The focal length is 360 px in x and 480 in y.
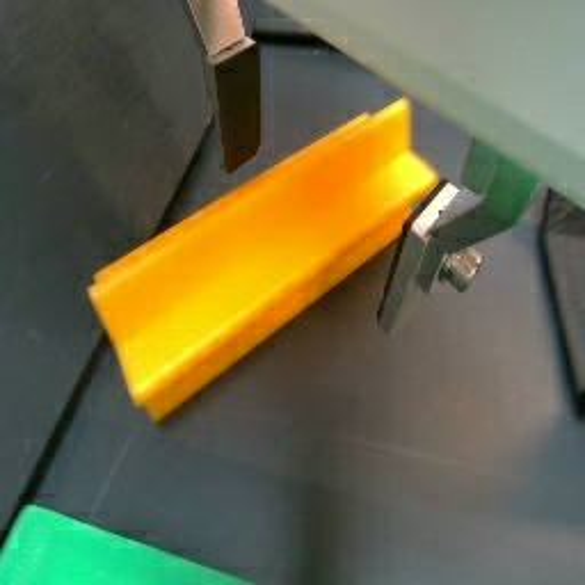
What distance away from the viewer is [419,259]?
4.08 inches

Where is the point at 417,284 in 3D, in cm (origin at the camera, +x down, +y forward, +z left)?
(-0.2, 11.0, -4.0)

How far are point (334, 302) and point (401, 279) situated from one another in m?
0.068

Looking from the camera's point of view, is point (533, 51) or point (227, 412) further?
point (227, 412)

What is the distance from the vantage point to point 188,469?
0.143 m

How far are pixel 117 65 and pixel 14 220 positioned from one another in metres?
0.093

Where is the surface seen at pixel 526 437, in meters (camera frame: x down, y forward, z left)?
(0.043, 0.143, -0.098)

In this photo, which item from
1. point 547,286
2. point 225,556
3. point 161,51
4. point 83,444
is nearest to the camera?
point 225,556

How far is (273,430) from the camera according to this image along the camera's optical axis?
0.491 ft

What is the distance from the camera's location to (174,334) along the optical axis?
13.3 cm

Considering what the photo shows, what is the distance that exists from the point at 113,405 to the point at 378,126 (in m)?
0.152

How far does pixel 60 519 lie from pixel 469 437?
0.468 ft

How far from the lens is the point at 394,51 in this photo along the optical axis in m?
0.063

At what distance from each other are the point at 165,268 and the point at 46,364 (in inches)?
2.55

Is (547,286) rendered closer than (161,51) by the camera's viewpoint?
Yes

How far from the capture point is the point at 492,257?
0.188 meters

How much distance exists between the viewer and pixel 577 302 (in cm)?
16.5

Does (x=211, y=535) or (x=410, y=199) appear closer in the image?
(x=211, y=535)

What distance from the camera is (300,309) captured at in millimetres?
170

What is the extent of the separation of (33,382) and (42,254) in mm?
42

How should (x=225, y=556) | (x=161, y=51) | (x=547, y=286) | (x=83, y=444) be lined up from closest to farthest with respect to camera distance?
(x=225, y=556) → (x=83, y=444) → (x=547, y=286) → (x=161, y=51)

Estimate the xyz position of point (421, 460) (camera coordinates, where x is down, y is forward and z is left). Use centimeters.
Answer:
(4.9, 14.1, -5.4)

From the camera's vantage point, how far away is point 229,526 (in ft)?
0.436
